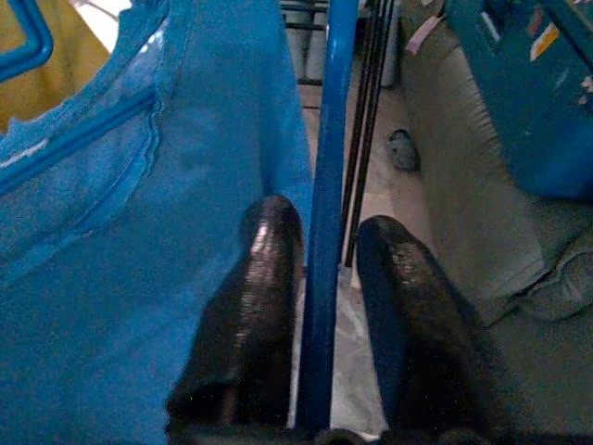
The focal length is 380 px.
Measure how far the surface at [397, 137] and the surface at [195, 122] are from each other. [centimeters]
About 92.9 centimeters, straight-line.

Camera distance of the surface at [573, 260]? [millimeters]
Close to 447 millimeters.

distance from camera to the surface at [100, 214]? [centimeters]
Roughly 16.3 centimeters from the viewpoint.

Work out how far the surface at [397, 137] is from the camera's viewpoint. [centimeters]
The depth is 103.5 centimeters.

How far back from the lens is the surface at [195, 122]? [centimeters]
It's 18.4 centimeters away.

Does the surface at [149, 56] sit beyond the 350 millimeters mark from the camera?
No

